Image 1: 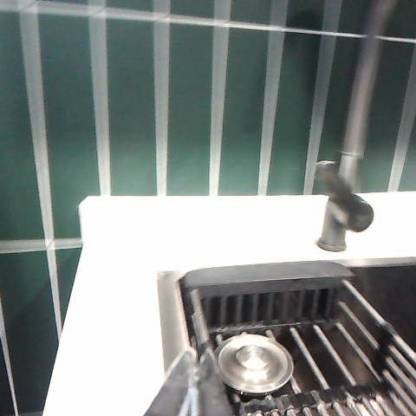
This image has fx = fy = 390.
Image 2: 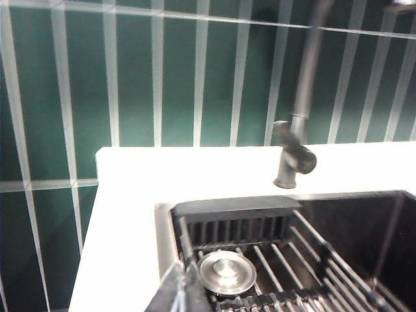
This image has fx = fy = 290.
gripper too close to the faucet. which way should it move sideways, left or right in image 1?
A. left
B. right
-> A
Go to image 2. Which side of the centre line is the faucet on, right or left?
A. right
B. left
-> A
